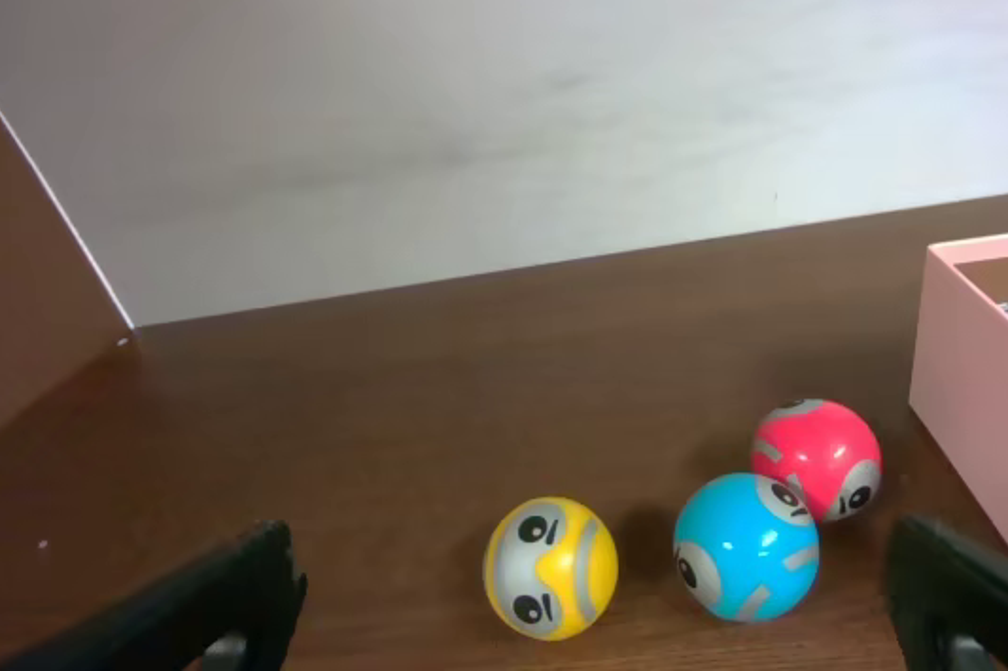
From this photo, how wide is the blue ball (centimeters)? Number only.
5.6
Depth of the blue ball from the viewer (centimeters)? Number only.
23.3
